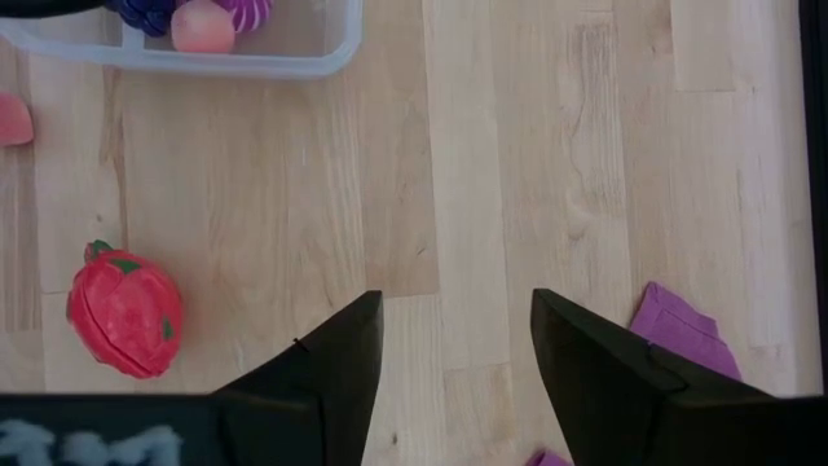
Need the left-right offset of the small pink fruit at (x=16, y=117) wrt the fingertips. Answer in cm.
Left 23 cm

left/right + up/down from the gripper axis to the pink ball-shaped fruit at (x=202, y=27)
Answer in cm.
Left 12 cm, up 8 cm

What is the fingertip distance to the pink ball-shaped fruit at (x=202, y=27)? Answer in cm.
About 21 cm

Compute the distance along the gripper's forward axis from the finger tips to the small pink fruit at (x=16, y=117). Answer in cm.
About 14 cm

